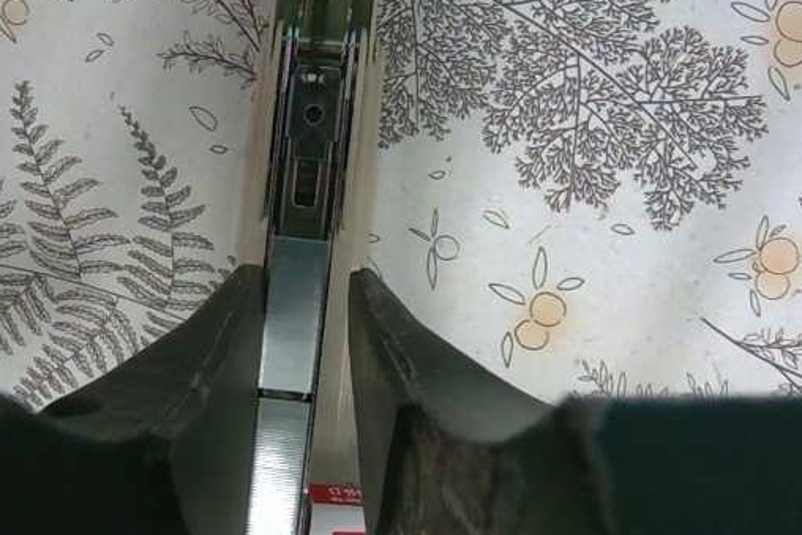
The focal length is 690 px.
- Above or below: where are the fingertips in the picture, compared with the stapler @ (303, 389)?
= above
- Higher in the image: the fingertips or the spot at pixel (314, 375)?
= the fingertips
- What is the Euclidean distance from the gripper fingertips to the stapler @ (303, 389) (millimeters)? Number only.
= 25
